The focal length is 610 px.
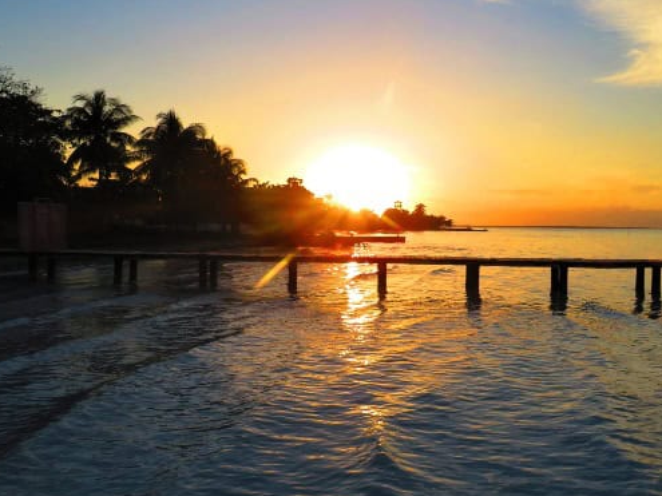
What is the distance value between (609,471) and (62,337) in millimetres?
11614

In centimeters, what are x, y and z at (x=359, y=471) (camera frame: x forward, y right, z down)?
(626, 29, 226)

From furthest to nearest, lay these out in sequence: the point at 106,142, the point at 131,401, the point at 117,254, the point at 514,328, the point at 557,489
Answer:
the point at 106,142 > the point at 117,254 > the point at 514,328 > the point at 131,401 > the point at 557,489

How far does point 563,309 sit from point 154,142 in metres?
44.8

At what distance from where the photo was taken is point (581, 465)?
636 centimetres

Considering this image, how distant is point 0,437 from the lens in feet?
23.4

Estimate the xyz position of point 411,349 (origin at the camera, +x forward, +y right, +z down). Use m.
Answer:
(12.96, 1.70, 2.15)

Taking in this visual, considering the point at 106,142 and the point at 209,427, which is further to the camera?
the point at 106,142

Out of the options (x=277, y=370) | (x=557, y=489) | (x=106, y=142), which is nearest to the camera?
(x=557, y=489)

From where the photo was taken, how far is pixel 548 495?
224 inches

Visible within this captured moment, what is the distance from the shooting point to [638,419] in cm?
792

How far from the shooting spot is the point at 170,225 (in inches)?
2575

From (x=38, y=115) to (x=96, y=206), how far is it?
1634 centimetres

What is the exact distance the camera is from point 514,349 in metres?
13.0

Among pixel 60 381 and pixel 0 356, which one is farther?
pixel 0 356

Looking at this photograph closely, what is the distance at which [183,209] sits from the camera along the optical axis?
63199mm

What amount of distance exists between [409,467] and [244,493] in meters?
1.71

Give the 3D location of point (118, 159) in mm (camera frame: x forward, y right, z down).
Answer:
(50331, -17194, -7165)

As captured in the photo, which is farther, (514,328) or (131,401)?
(514,328)

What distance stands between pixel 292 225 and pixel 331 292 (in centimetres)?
5138

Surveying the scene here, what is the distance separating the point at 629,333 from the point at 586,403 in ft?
25.9

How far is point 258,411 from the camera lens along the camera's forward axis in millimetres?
8284

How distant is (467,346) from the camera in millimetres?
13284
